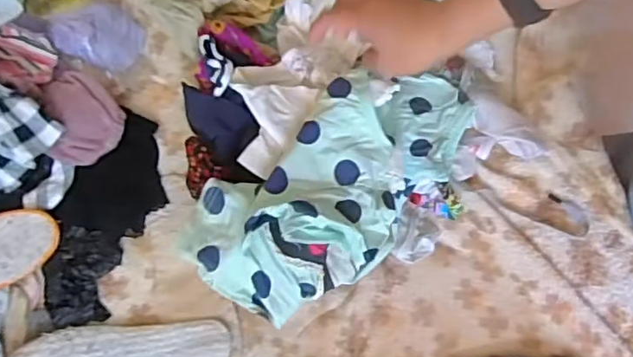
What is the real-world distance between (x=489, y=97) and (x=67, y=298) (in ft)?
1.769

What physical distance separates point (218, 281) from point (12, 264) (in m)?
0.268

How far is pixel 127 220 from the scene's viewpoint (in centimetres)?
72.5

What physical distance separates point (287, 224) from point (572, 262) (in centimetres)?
33.8

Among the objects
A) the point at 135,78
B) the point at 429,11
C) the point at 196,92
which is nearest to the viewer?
the point at 429,11

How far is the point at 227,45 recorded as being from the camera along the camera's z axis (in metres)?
0.659

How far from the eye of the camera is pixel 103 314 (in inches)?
28.18

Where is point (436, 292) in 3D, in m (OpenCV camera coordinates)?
(0.140, 0.131, 0.680)

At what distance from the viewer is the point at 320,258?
60.1 cm

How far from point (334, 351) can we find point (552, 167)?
1.093ft

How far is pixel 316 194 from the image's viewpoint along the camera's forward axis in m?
0.582

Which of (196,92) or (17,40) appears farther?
(17,40)

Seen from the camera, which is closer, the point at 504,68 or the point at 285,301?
the point at 285,301

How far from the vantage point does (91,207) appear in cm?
71.7

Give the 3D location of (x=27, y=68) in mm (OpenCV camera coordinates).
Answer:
(-352, -136, 746)

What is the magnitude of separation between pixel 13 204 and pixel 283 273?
13.91 inches

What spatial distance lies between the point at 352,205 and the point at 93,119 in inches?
13.00

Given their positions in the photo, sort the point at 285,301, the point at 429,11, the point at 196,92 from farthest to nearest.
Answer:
the point at 196,92 > the point at 285,301 > the point at 429,11

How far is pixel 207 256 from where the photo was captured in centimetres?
61.1

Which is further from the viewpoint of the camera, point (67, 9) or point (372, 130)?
point (67, 9)

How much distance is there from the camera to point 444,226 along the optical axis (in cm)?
68.6

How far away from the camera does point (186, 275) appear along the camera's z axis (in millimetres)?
712

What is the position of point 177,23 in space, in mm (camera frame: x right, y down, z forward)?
(-157, -177, 683)
